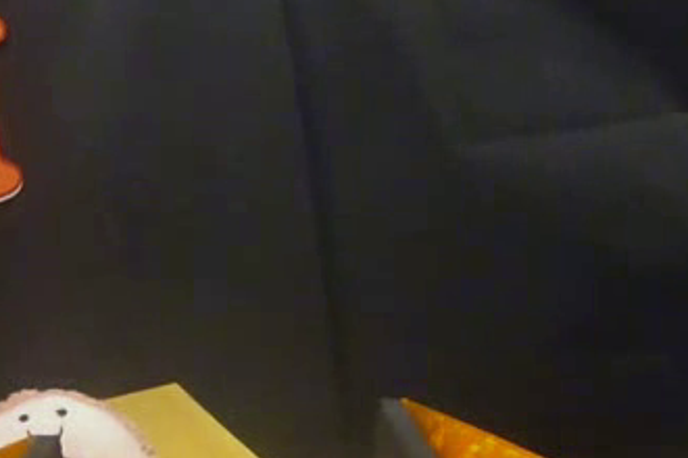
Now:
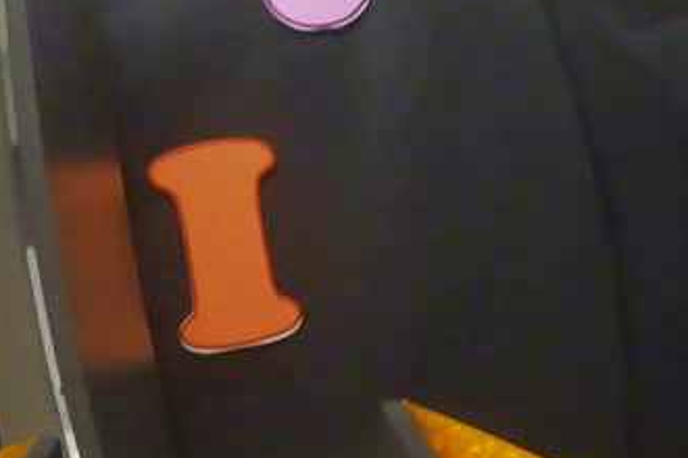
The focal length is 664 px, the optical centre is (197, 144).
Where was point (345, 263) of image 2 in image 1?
[63, 134]
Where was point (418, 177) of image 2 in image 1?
[132, 62]
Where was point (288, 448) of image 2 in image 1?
[11, 306]
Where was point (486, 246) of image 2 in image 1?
[192, 127]
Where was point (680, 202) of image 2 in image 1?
[376, 103]
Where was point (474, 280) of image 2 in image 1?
[179, 156]
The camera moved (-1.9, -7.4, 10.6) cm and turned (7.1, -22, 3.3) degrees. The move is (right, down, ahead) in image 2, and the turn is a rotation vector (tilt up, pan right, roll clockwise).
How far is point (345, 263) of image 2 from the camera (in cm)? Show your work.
Same point in image 1: (63, 134)
Lens distortion: too large to triangulate
Estimated depth ≈ 83.0 cm
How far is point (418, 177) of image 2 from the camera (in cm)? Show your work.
Same point in image 1: (132, 62)
Lens distortion: too large to triangulate
Estimated depth ≈ 84.7 cm
